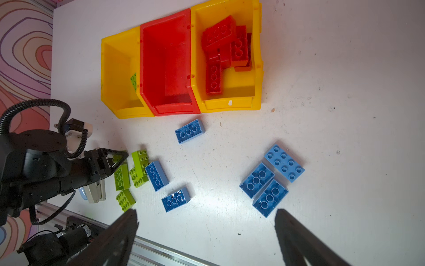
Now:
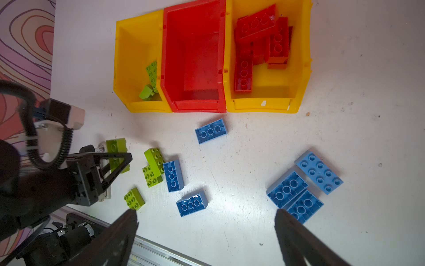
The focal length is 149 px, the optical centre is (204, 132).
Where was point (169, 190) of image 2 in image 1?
[155, 188]
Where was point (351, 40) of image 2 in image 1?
[306, 41]
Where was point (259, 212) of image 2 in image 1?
[236, 203]
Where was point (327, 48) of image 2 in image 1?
[286, 50]
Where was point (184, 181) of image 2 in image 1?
[169, 179]
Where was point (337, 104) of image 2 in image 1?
[298, 99]
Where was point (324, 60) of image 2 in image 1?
[284, 60]
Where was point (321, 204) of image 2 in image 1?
[287, 191]
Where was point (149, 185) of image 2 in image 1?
[135, 185]
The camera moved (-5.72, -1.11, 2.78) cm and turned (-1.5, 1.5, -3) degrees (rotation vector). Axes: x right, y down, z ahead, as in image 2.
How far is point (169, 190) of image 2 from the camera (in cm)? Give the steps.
Same point in image 1: (155, 188)
Lens distortion: small
With the camera's turn undone = (155, 188) rotated by (1.5, -1.5, 3) degrees = (148, 181)
Parallax in x = 148 - 169 = -21 px
Pixels from centre = 148 - 204 = -56 px
Depth = (focal length · move right - pixels from centre · move ahead) / parallax = (149 · (-5.72) - (-56) · 2.78) / (-21) = (-852.28 - (-155.68)) / (-21) = -696.6 / (-21) = 33.2 cm
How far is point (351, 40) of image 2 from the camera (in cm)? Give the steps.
Same point in image 1: (306, 41)
Lens distortion: small, but non-square pixels can throw off triangulation
Estimated depth ≈ 25.2 cm
